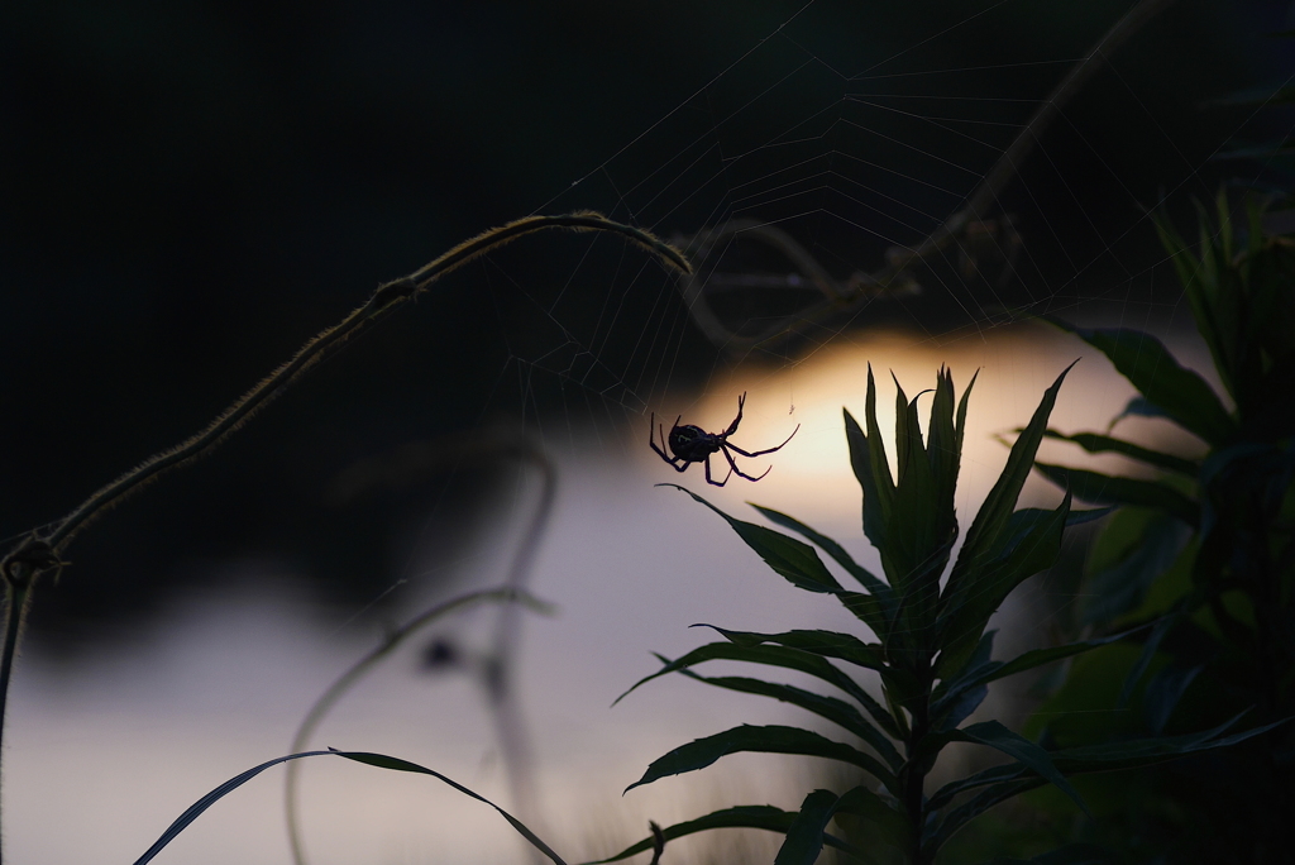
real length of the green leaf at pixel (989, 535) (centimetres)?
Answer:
~7.6 centimetres
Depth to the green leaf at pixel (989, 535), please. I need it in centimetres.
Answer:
~21.9 centimetres
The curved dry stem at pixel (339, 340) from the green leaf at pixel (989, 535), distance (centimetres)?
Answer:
~14.4 centimetres
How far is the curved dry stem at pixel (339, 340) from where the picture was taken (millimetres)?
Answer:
~188 millimetres
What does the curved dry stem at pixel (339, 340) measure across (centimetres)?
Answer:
~0.4 centimetres
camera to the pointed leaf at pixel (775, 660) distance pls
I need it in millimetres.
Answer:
~221 millimetres
